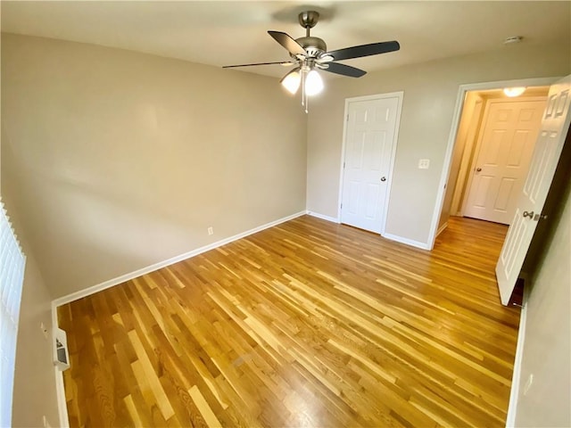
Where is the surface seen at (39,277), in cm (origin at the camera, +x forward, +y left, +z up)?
(204, 213, -55)

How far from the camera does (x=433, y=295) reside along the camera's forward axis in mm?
2391

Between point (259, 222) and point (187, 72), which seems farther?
point (259, 222)

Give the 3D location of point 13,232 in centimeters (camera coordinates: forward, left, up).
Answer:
(163, 189, -13)

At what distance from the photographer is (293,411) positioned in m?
1.43

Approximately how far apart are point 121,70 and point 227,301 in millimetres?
2462

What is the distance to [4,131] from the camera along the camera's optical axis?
1833 mm

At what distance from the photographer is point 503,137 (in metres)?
4.08

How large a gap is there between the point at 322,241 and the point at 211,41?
2.78 m

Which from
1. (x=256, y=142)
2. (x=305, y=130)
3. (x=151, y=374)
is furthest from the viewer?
(x=305, y=130)

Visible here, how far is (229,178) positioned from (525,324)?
3.41m

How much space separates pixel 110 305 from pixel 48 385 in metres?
1.06

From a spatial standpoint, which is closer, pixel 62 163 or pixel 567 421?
pixel 567 421

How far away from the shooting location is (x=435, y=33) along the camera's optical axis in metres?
1.97

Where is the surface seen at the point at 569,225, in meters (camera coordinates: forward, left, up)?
(1.54, -1.87, -0.07)

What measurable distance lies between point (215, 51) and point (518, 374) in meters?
3.58

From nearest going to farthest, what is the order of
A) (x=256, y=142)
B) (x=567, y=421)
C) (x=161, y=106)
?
(x=567, y=421), (x=161, y=106), (x=256, y=142)

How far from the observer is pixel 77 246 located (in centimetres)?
234

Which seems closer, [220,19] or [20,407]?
[20,407]

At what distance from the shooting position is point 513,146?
4.02 meters

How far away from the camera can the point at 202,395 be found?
4.98 ft

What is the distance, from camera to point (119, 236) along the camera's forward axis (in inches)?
101

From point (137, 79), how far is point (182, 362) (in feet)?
8.62
